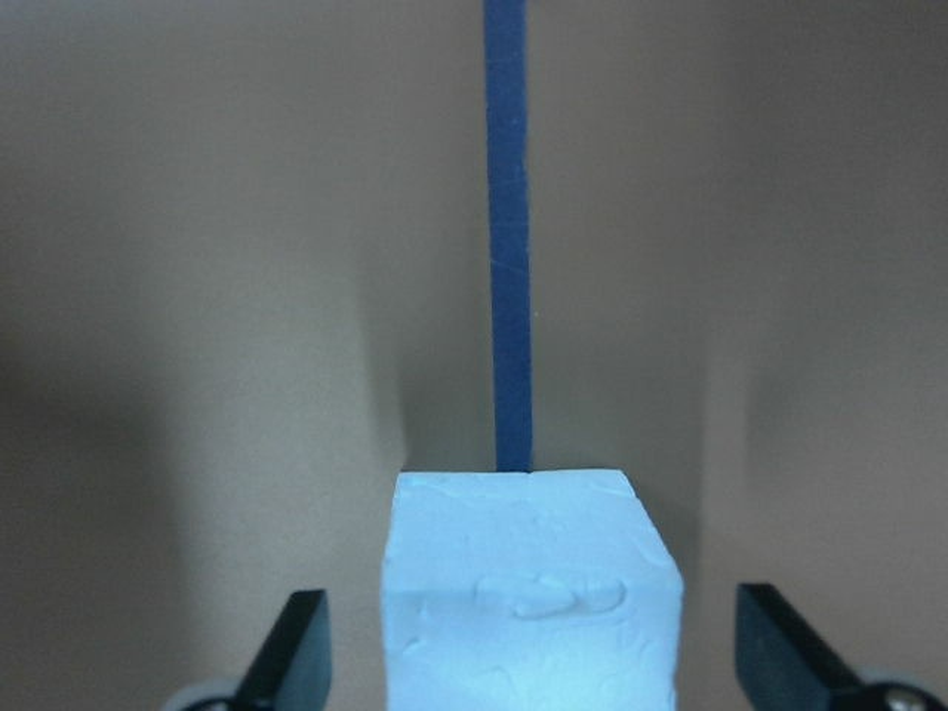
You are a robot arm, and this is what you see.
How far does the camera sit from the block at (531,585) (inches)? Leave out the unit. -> 5
